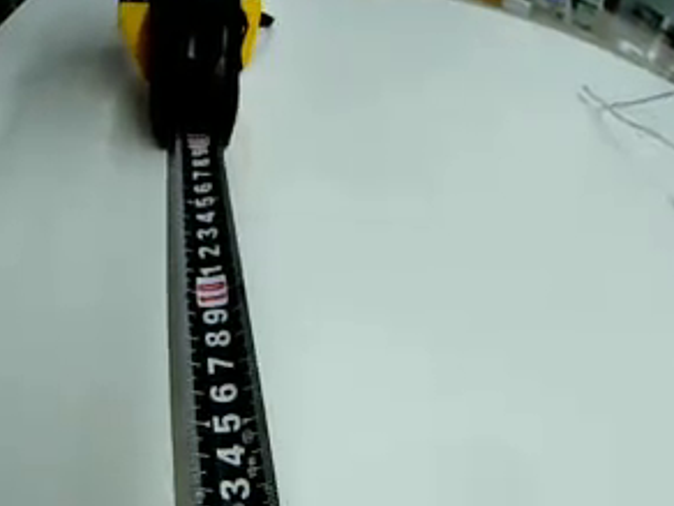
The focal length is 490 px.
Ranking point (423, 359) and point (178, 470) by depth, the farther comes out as point (423, 359).
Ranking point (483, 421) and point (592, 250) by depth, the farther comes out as point (592, 250).
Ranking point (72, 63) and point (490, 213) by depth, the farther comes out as point (72, 63).
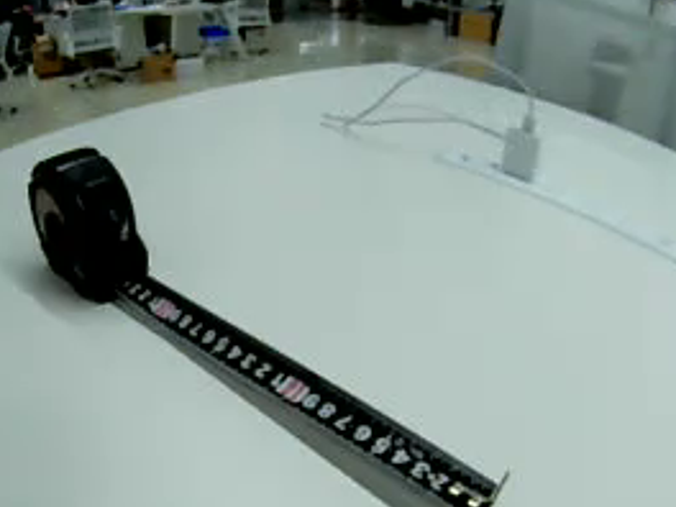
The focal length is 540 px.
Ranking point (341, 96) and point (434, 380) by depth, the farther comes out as point (341, 96).
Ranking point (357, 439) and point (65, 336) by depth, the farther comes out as point (65, 336).
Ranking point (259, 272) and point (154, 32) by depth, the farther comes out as point (154, 32).
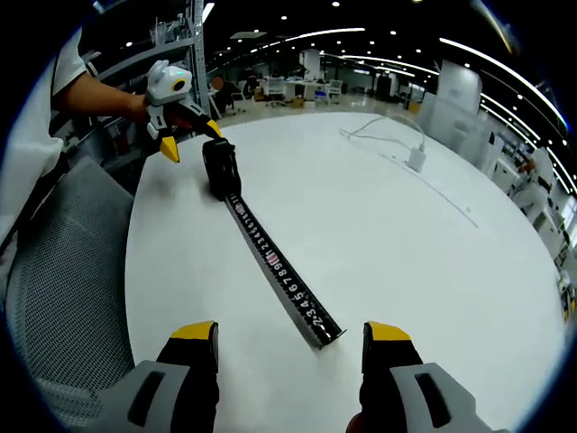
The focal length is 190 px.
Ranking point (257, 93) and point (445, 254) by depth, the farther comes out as point (257, 93).
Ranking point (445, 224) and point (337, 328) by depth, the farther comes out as point (445, 224).
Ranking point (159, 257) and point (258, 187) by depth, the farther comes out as point (258, 187).
